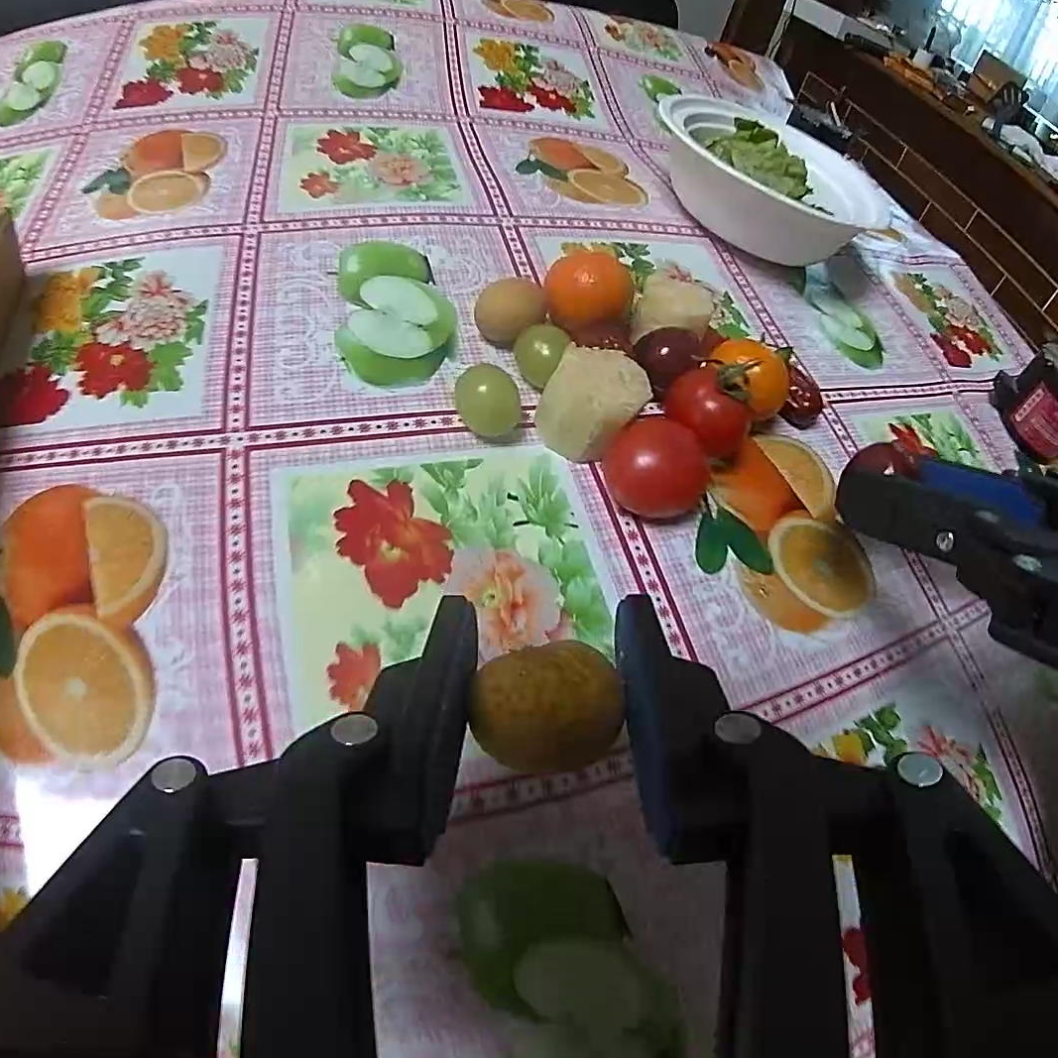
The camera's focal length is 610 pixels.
**With +z pointing forward from the camera, does the small yellow fruit at (543, 707) have the greater z coordinate compared with the tomato at (653, 465)?**
No.

**A horizontal line sweeps down the photo from the top edge. Which of the small yellow fruit at (543, 707) or the tomato at (653, 465) does it touch first?**
The tomato.

**If a waterline drawn on the image rose steadily from its bottom edge, which of the tomato at (653, 465) or the small yellow fruit at (543, 707) would it reach first?**
The small yellow fruit.

